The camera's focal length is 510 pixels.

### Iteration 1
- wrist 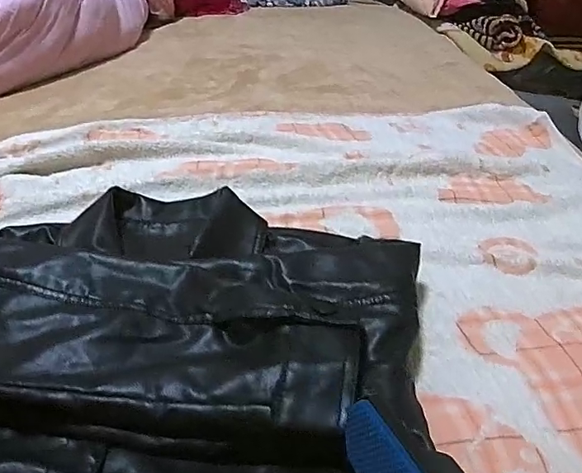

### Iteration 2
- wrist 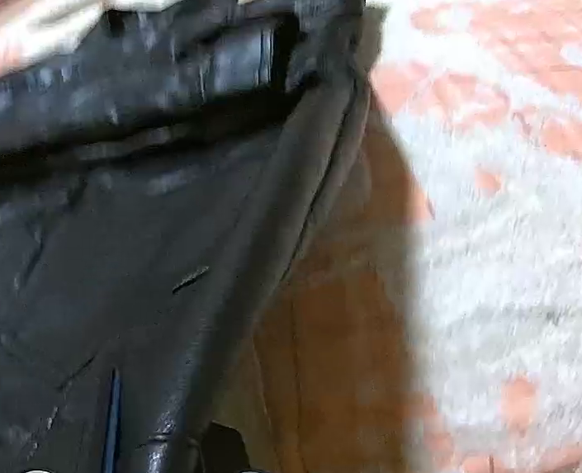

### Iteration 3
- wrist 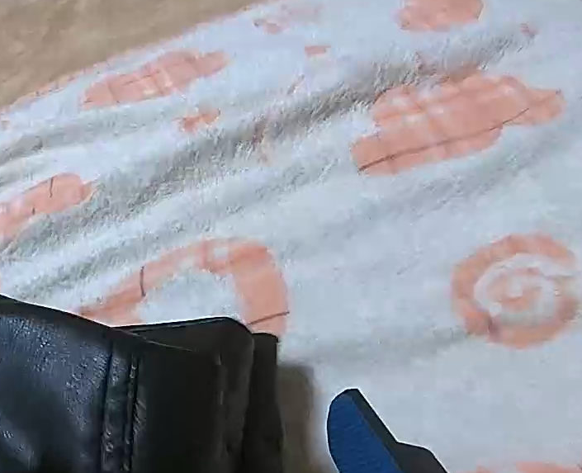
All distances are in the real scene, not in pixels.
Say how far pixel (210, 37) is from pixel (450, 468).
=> 405 millimetres
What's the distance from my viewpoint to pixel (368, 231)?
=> 260 millimetres
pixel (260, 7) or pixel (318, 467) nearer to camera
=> Pixel (318, 467)
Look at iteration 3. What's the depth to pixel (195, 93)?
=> 376 millimetres
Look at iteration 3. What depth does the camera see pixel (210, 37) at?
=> 446 millimetres
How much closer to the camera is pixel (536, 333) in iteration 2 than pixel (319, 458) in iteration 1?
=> 78 millimetres
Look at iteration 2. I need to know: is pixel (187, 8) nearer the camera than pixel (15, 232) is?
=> No
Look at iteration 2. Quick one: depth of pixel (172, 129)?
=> 332 millimetres
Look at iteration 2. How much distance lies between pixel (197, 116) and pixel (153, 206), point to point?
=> 68 millimetres
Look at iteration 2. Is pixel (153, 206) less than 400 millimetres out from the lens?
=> Yes
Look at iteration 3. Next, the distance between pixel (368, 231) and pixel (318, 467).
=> 119 millimetres
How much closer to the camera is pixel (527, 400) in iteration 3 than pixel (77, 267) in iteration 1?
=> 195 millimetres
